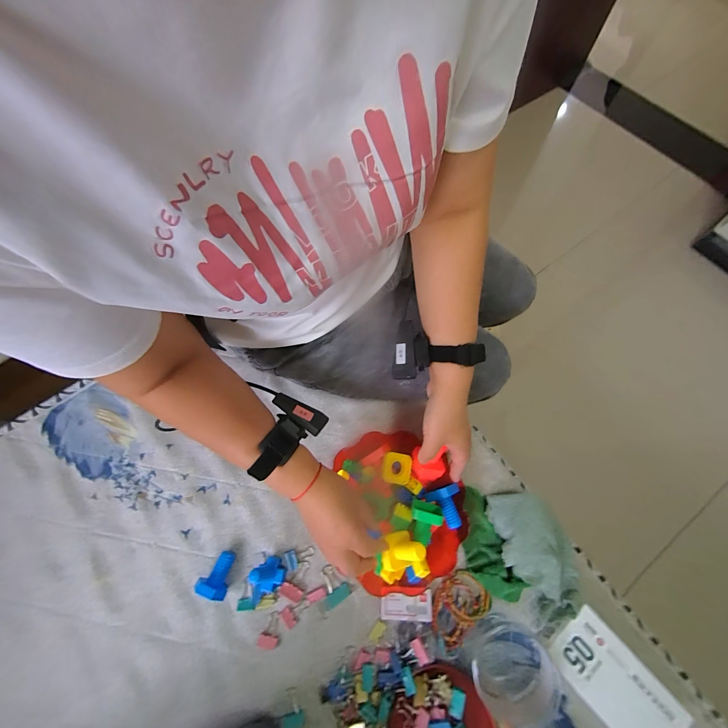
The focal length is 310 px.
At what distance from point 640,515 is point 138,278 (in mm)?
1677

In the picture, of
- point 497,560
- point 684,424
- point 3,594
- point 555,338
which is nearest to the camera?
point 497,560

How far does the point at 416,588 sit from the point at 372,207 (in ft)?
1.492

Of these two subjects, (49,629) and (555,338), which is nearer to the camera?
(49,629)

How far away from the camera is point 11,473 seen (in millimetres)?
514

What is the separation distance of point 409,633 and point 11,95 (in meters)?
0.574

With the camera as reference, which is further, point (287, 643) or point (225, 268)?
point (287, 643)

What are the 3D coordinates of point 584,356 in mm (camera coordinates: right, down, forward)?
(1151, -39, 1616)

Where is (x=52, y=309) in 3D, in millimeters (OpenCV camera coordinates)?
(-175, -31, 174)

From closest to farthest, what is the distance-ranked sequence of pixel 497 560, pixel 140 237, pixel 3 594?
pixel 140 237
pixel 497 560
pixel 3 594

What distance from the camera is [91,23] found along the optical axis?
0.109 metres

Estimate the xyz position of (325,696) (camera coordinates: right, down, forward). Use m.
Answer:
(-0.050, 0.435, 0.405)

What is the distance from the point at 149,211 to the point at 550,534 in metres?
0.535

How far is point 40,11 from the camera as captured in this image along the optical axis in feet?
0.335

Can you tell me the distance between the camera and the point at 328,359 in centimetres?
41.4

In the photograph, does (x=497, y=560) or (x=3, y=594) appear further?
(x=3, y=594)

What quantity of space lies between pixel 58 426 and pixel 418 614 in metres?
0.636

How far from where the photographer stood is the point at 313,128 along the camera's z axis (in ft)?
0.568

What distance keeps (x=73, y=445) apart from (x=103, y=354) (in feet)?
1.413

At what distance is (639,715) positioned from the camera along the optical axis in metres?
0.369

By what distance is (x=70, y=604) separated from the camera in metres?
0.510

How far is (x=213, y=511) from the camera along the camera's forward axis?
493 mm

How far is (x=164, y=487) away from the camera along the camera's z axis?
1.626 ft
